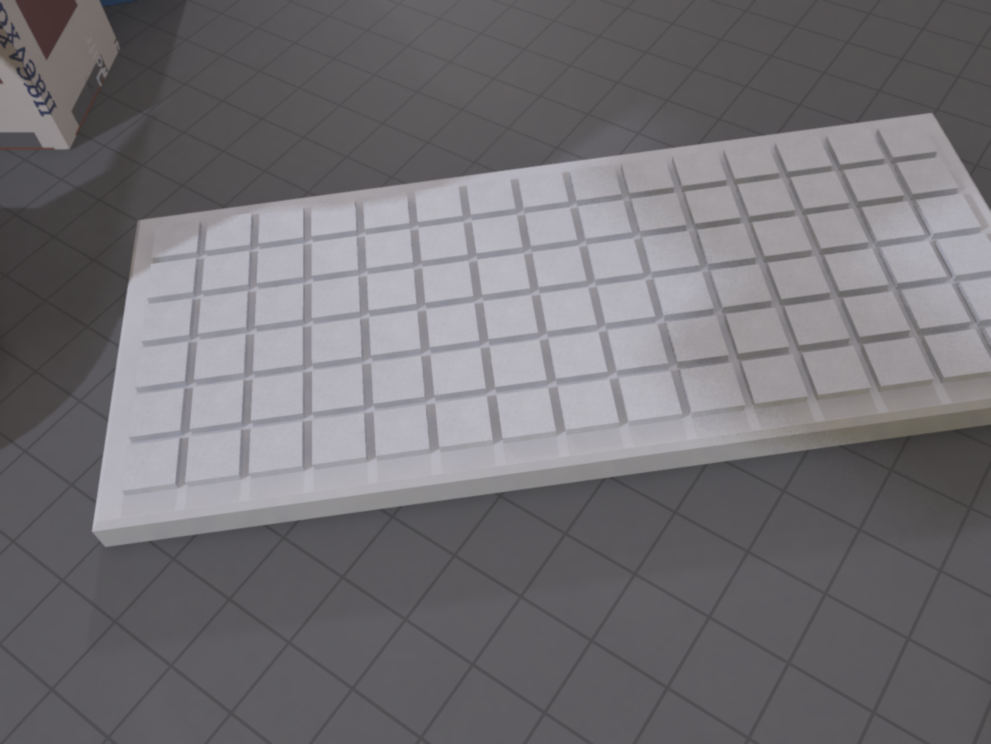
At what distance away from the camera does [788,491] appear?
29.2 cm

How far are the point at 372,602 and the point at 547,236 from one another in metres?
0.137

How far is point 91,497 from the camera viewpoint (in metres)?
0.309

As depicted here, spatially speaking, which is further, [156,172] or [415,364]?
[156,172]

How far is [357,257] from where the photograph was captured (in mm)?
339

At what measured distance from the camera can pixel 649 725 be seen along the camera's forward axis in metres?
0.255

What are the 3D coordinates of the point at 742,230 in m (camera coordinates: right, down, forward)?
(0.084, -0.048, 0.333)

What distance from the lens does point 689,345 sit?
12.05 inches

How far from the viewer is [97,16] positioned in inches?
16.97

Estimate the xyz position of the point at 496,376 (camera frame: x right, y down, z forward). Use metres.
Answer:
(0.000, 0.001, 0.304)

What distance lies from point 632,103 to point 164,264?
196 mm

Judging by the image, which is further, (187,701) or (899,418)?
(899,418)

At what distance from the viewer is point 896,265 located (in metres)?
0.319

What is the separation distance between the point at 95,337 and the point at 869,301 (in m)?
0.264

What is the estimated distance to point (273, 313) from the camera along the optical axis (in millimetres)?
327

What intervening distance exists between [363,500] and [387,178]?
0.149 meters

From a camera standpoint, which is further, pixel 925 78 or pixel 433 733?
pixel 925 78
